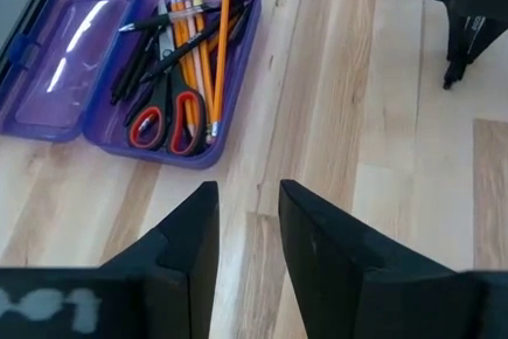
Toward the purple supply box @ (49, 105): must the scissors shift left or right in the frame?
left

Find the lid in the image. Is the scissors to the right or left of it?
right

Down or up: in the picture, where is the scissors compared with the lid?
down

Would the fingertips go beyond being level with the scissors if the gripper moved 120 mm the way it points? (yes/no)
No

